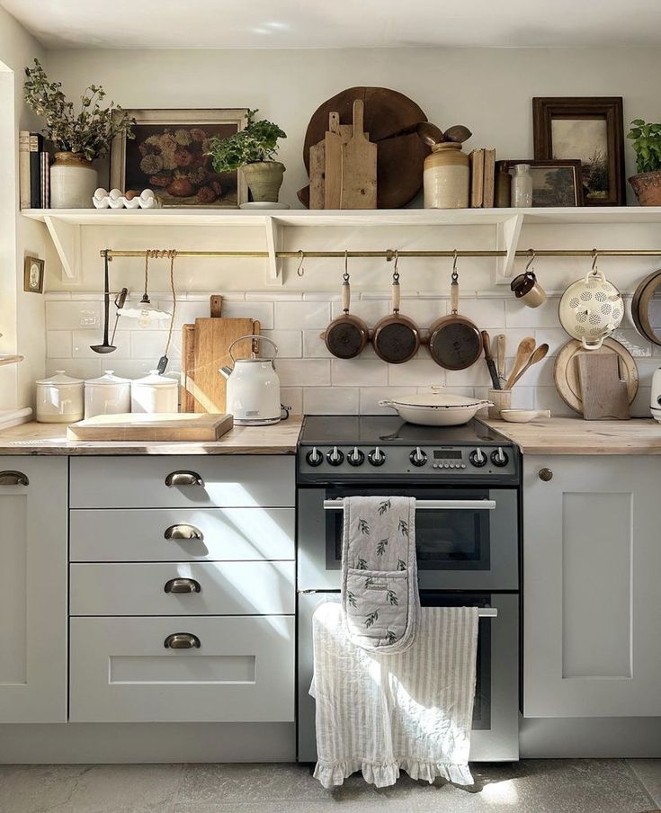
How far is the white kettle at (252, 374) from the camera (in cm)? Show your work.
Endpoints: (245, 335), (256, 425)
Real size ≈ 31.3 cm
Apparent size = √((256 − 245)² + (425 − 335)²) = 91 px
Focal length ≈ 740 px
Distance from the camera = focal length × real size / apparent size = 740 × 31.3 / 91 = 254.5 cm
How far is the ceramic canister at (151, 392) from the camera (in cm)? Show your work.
Endpoints: (130, 392), (178, 392)
Real size ≈ 17.4 cm
Apparent size = 178 − 130 = 48 px
Distance from the camera = focal length × real size / apparent size = 740 × 17.4 / 48 = 268.2 cm
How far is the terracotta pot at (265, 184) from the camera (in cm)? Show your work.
Endpoints: (240, 170), (285, 170)
Real size ≈ 15.8 cm
Apparent size = 285 − 240 = 45 px
Distance from the camera = focal length × real size / apparent size = 740 × 15.8 / 45 = 259.8 cm
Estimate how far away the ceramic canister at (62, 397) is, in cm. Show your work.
Endpoints: (59, 371), (59, 423)
Real size ≈ 18.6 cm
Apparent size = 423 − 371 = 52 px
Distance from the camera = focal length × real size / apparent size = 740 × 18.6 / 52 = 264.7 cm
